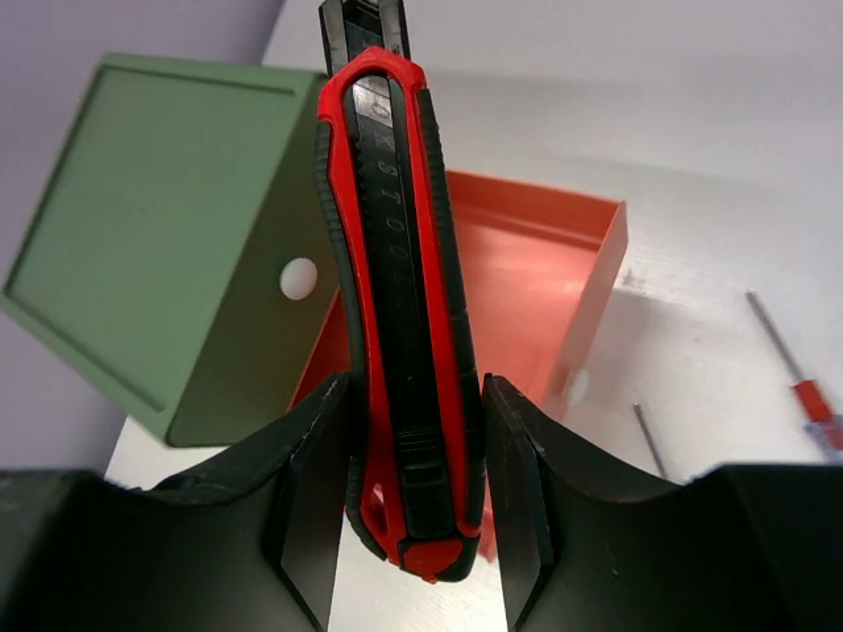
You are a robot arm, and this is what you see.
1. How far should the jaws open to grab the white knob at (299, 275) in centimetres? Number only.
1.9
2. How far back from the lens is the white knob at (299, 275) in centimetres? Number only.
25.5
